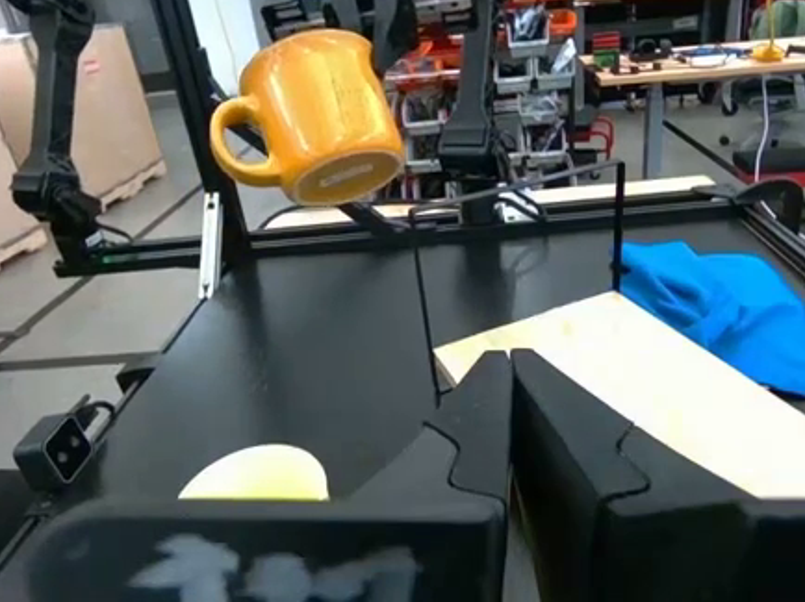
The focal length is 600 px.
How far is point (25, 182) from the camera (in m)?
0.782
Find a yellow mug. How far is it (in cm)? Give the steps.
Pixel: (310, 99)
Opposite edges: (213, 153), (384, 97)
Size in pixels = sqrt((384 - 213)^2 + (153 - 97)^2) = 180 px
Actual size: about 13.1 cm
Distance = focal length * actual size / size in pixels = 600 * 13.1 / 180 = 43.7 cm
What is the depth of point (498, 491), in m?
0.058
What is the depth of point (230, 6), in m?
4.724
